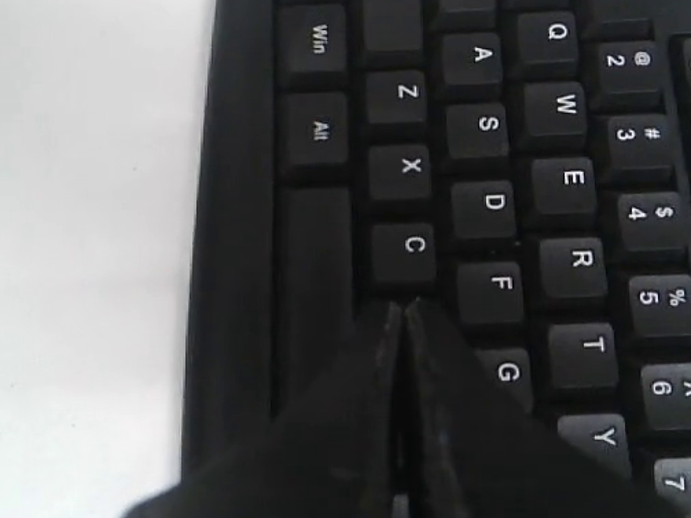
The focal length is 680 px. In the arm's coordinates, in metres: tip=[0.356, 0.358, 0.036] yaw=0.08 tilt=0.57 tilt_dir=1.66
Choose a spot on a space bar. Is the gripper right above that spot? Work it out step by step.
Space bar: pixel (315, 291)
Spot straight below the gripper: (398, 376)
Error right in the picture: about -0.019 m
Error up in the picture: about 0.018 m
Picture right, in the arm's axes = (cos(yaw), sin(yaw)) = (cos(0.08), sin(0.08)) = (0.997, 0.080)
Picture up, in the arm's axes = (-sin(yaw), cos(yaw)) = (-0.080, 0.997)
Move = error right * picture right + error up * picture up = -0.019 * (0.997, 0.080) + 0.018 * (-0.080, 0.997) = (-0.020, 0.016) m
Target = tip + move = (0.356, 0.358) + (-0.020, 0.016) = (0.336, 0.374) m
Length of the move = sqrt((-0.020)^2 + 0.016^2) = 0.026 m
Lined up (within 0.02 m)? 0.026 >= 0.02, so no
